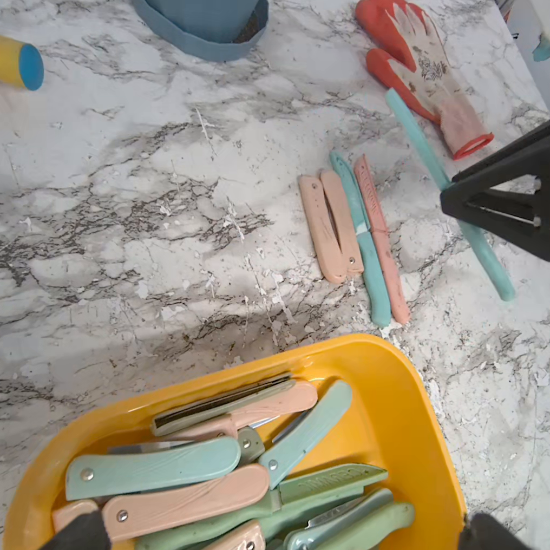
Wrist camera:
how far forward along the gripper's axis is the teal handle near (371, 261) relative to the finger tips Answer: ~10.6in
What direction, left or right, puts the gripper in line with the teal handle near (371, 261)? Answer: right
